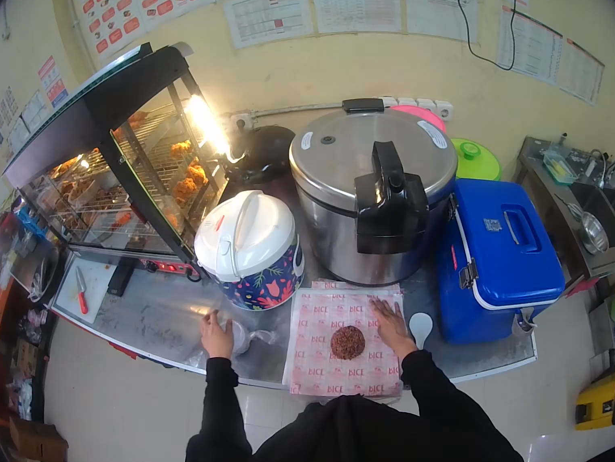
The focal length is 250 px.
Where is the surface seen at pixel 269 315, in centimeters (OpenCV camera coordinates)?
(-10.5, 23.0, 65.0)

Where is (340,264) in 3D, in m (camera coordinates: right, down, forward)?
(0.088, 0.087, 0.658)

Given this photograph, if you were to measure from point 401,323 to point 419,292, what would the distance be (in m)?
0.136

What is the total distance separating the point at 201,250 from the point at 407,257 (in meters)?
0.511

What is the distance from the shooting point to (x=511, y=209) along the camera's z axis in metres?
0.410

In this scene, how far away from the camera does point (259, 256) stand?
21.71 inches

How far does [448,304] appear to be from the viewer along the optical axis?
51.2cm

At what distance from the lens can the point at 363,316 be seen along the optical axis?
599 mm

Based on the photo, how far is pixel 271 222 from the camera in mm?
559

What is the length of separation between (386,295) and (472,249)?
30.3 cm

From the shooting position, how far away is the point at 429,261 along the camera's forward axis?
65.9 cm

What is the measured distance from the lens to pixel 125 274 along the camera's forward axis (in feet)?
2.481

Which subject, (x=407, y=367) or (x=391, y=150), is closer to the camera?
(x=391, y=150)

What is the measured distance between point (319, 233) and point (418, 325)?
1.127ft

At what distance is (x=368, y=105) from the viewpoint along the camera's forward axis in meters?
0.593

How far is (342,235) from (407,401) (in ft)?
1.373

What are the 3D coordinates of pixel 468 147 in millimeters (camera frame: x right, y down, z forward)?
(432, -225, 545)

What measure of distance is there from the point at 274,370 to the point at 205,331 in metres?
0.189

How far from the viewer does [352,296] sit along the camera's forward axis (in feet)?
2.134
